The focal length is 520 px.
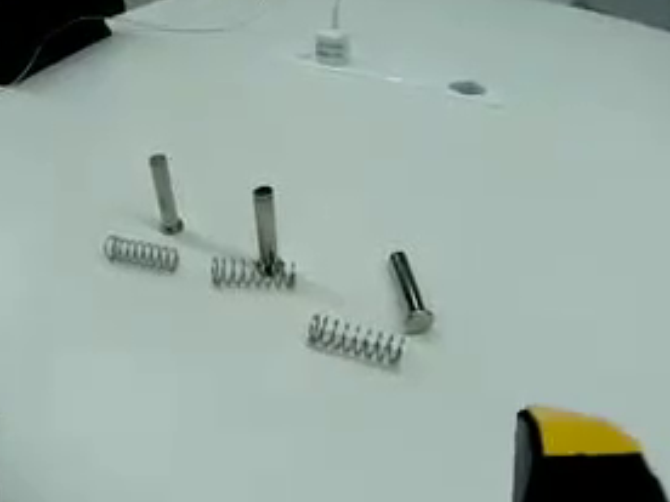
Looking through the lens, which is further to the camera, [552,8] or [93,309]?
[552,8]

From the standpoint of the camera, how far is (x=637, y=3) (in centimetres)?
133.2

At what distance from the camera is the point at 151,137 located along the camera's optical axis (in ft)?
1.493

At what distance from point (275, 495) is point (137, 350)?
0.379ft

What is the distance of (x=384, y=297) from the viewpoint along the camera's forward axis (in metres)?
0.304

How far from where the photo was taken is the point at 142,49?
2.202 feet

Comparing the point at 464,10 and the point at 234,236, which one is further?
the point at 464,10

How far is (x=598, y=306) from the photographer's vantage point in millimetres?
293

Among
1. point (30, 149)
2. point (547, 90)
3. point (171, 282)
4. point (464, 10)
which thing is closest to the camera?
point (171, 282)

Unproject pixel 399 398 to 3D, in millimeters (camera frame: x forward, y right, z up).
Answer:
(249, 34, -75)

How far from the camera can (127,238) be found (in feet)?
1.059

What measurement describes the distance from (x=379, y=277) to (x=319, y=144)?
0.174m

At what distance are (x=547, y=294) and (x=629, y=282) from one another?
68 mm

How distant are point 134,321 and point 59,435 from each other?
3.36 inches

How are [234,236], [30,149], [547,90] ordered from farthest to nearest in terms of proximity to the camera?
[547,90], [30,149], [234,236]

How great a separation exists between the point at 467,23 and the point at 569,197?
502mm

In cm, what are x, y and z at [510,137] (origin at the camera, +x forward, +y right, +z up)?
(45.8, 17.0, 10.3)

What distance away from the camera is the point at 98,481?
202 millimetres

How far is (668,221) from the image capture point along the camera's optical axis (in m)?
0.355

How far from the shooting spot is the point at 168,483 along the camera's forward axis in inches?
8.17

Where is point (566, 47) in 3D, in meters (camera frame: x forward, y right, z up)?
(0.689, 0.371, 0.297)

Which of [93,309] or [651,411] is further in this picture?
[93,309]

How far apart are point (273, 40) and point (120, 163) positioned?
0.357 meters
